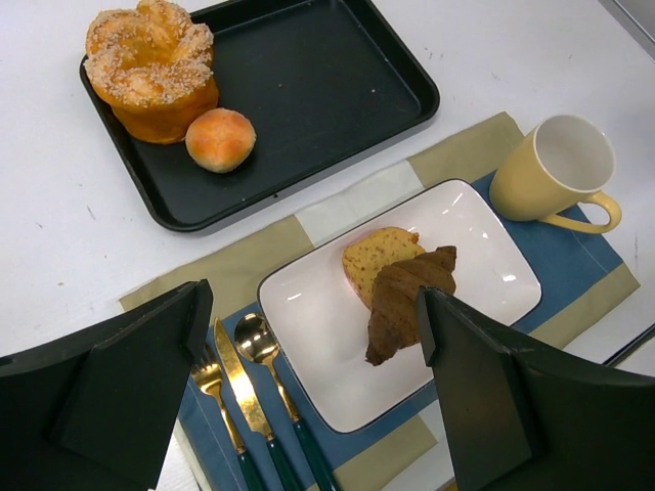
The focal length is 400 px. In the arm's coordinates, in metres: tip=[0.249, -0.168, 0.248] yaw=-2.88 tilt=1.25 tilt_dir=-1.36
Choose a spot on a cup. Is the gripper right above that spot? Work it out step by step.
Cup: pixel (560, 168)
Spot straight below the gripper: (287, 354)
Error right in the picture ≈ 0.266 m
Error up in the picture ≈ 0.183 m
Picture right, in the arm's axes = (cos(yaw), sin(yaw)) = (cos(-2.88), sin(-2.88)) = (-0.966, -0.259)
Picture up, in the arm's axes = (-sin(yaw), cos(yaw)) = (0.259, -0.966)
Move = error right · picture right + error up · picture up = 0.266 · (-0.966, -0.259) + 0.183 · (0.259, -0.966) = (-0.210, -0.246) m
New position = tip + move = (0.249, -0.168) + (-0.210, -0.246) = (0.039, -0.414) m
Distance to move = √((-0.210)² + (-0.246)²) = 0.323 m
Lined up (within 0.02 m)? 0.323 ≥ 0.02, so no
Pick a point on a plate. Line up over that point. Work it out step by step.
Plate: pixel (317, 316)
Spot straight below the gripper: (287, 354)
Error right in the picture ≈ 0.026 m
Error up in the picture ≈ 0.035 m
Picture right, in the arm's axes = (cos(yaw), sin(yaw)) = (cos(-2.88), sin(-2.88)) = (-0.966, -0.259)
Picture up, in the arm's axes = (-sin(yaw), cos(yaw)) = (0.259, -0.966)
Move = error right · picture right + error up · picture up = 0.026 · (-0.966, -0.259) + 0.035 · (0.259, -0.966) = (-0.016, -0.041) m
New position = tip + move = (0.249, -0.168) + (-0.016, -0.041) = (0.233, -0.209) m
Distance to move = √((-0.016)² + (-0.041)²) = 0.044 m
Lined up before moving (within 0.02 m)? 0.044 ≥ 0.02, so no
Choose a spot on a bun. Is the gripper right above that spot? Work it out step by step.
Bun: pixel (221, 137)
Spot straight below the gripper: (287, 354)
Error right in the picture ≈ -0.071 m
Error up in the picture ≈ 0.197 m
Picture right, in the arm's axes = (cos(yaw), sin(yaw)) = (cos(-2.88), sin(-2.88)) = (-0.966, -0.259)
Picture up, in the arm's axes = (-sin(yaw), cos(yaw)) = (0.259, -0.966)
Move = error right · picture right + error up · picture up = -0.071 · (-0.966, -0.259) + 0.197 · (0.259, -0.966) = (0.120, -0.172) m
New position = tip + move = (0.249, -0.168) + (0.120, -0.172) = (0.369, -0.340) m
Distance to move = √(0.120² + (-0.172)²) = 0.210 m
Lined up (within 0.02 m)? 0.210 ≥ 0.02, so no
